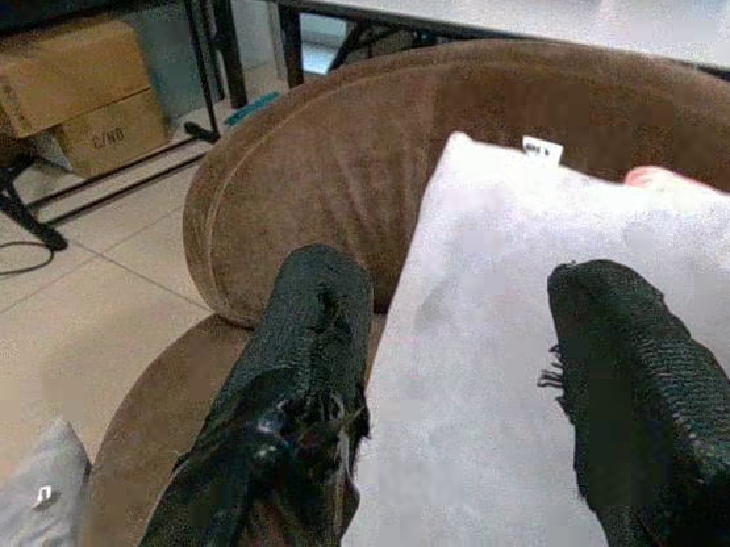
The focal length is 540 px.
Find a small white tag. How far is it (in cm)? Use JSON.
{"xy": [542, 149], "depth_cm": 39.2}
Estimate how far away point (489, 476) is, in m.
0.305
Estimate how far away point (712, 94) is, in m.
0.561
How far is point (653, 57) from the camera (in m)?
0.638
